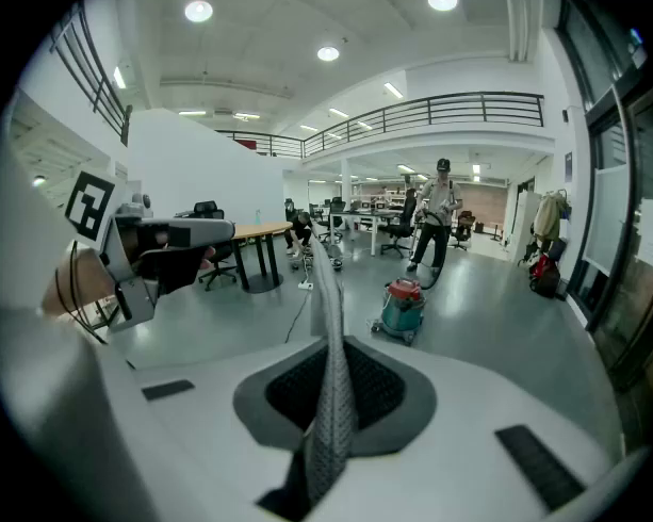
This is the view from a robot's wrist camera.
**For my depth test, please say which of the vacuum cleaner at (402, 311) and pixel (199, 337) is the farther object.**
pixel (199, 337)

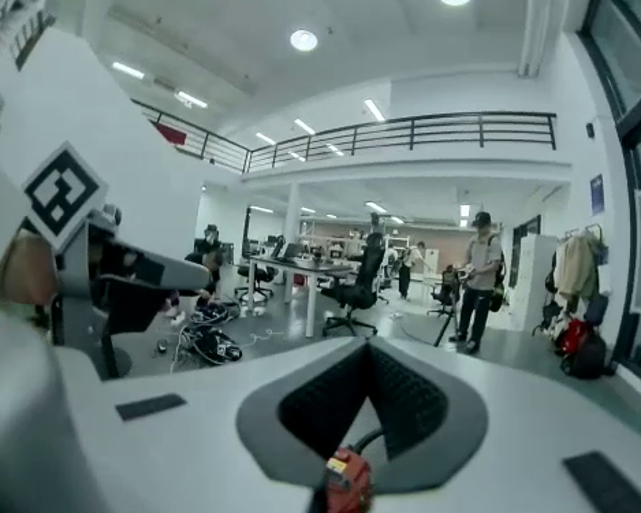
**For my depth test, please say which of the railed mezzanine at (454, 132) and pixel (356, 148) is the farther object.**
pixel (356, 148)

